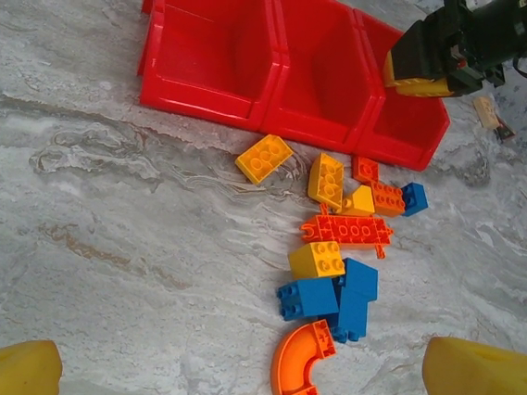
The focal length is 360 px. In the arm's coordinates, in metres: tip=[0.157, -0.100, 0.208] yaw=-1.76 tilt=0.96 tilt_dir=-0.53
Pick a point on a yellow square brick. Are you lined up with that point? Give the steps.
Yellow square brick: pixel (326, 178)
Where the gripper would land if it went straight down: (119, 380)
Offset right in the image: about 0.192 m
Offset up in the image: about 0.206 m
Image right, in the arm's axes = (cos(yaw), sin(yaw)) = (cos(-1.76), sin(-1.76)) = (-0.188, -0.982)
Image up, in the arm's axes = (-sin(yaw), cos(yaw)) = (0.982, -0.188)
Move = offset right * image right + offset up * image up = 0.192 * (-0.188, -0.982) + 0.206 * (0.982, -0.188) = (0.166, -0.227) m
Target = tip + move = (0.157, -0.100) + (0.166, -0.227) = (0.323, -0.327) m
Distance to move = sqrt(0.166^2 + (-0.227)^2) = 0.281 m
Lined up (within 0.02 m)? 0.281 >= 0.02, so no
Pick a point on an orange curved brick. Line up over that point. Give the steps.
Orange curved brick: pixel (307, 345)
Where the gripper would land if it went straight down: (119, 380)
Offset right in the image: about 0.156 m
Offset up in the image: about 0.030 m
Image right, in the arm's axes = (cos(yaw), sin(yaw)) = (cos(-1.76), sin(-1.76)) = (-0.188, -0.982)
Image up, in the arm's axes = (-sin(yaw), cos(yaw)) = (0.982, -0.188)
Move = offset right * image right + offset up * image up = 0.156 * (-0.188, -0.982) + 0.030 * (0.982, -0.188) = (0.000, -0.159) m
Target = tip + move = (0.157, -0.100) + (0.000, -0.159) = (0.157, -0.259) m
Distance to move = sqrt(0.000^2 + (-0.159)^2) = 0.159 m
Already lined up (within 0.02 m)? 0.159 >= 0.02, so no
